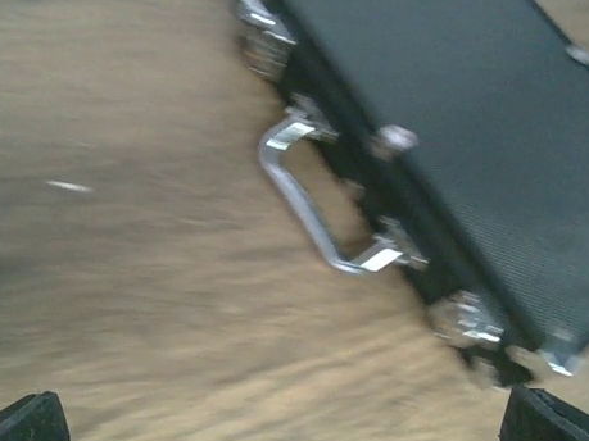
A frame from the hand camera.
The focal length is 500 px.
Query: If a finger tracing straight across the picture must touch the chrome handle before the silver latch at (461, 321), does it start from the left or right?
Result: Left
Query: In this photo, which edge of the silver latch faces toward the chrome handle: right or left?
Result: Left
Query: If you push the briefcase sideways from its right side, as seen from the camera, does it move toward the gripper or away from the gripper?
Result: Toward the gripper
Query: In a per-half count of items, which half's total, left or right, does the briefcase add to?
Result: Right
